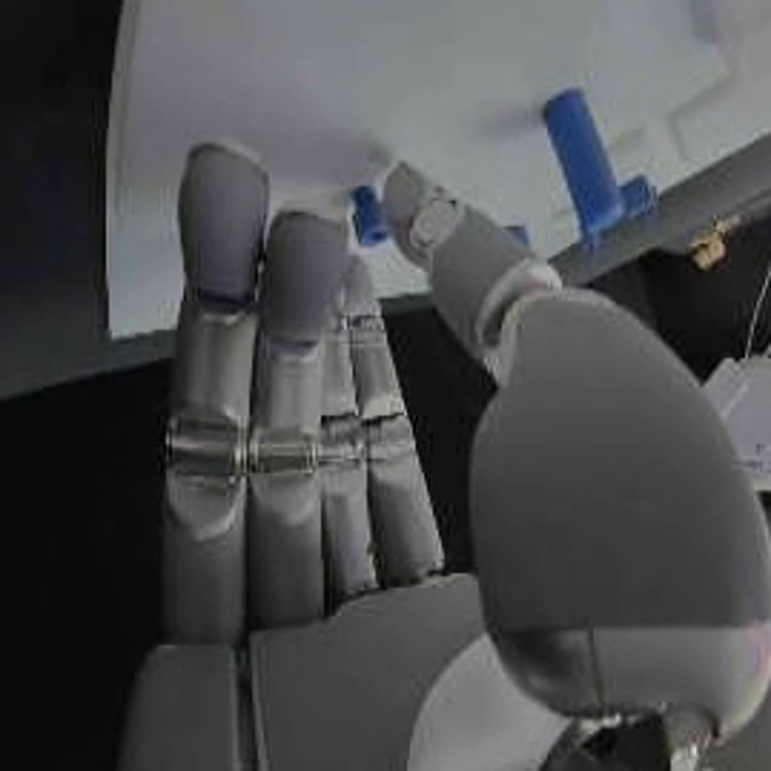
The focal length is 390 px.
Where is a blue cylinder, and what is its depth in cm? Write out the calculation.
Pixel: (568, 116)
Opposite edges: (562, 95), (606, 228)
Size in pixels = sqrt((606 - 562)**2 + (228 - 95)**2) = 140 px
Actual size ~ 4.4 cm
Depth = focal length * actual size / size in pixels = 390 * 4.4 / 140 = 12.3 cm
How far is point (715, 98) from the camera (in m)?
0.16
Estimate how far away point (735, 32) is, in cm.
11.1
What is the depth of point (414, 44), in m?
0.09
